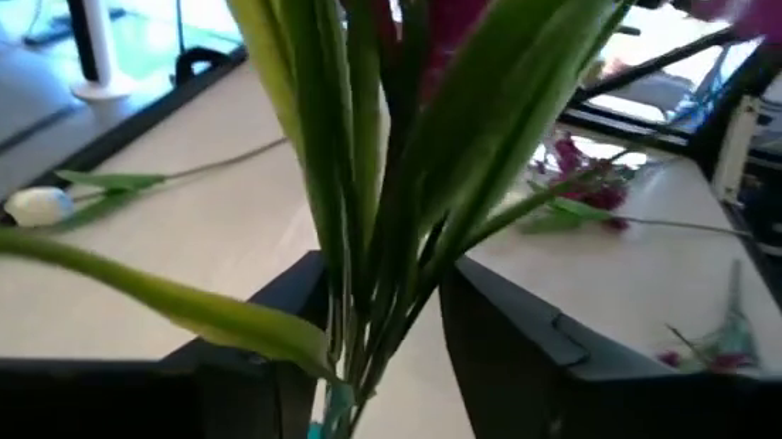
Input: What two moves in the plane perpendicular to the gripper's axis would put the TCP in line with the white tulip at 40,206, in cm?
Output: left 26.1 cm and down 8.9 cm
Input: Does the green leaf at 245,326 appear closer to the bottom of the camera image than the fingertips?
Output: yes
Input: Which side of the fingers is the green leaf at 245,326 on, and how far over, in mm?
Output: left 23 mm
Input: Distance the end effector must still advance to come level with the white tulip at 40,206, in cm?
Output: approx. 26.4 cm
